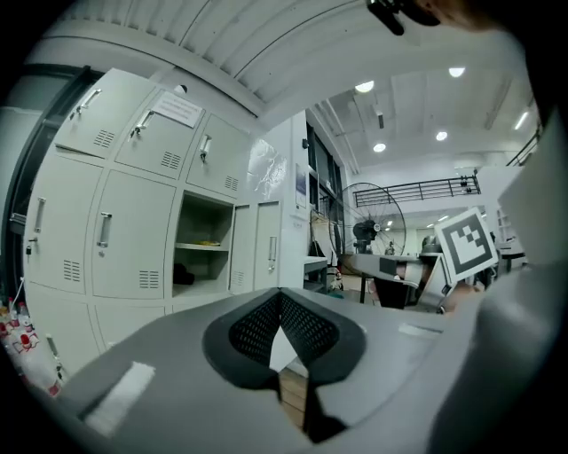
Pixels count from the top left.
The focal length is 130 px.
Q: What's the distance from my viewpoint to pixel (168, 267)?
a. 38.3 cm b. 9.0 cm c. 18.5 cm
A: a.
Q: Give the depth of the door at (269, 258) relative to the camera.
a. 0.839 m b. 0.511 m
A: b.
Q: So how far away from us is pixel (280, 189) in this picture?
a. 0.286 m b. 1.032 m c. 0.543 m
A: b.
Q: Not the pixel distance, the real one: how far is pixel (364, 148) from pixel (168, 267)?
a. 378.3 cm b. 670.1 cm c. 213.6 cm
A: b.
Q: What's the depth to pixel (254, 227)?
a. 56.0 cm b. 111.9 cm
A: a.
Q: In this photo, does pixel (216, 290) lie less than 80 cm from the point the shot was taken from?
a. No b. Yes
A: b.
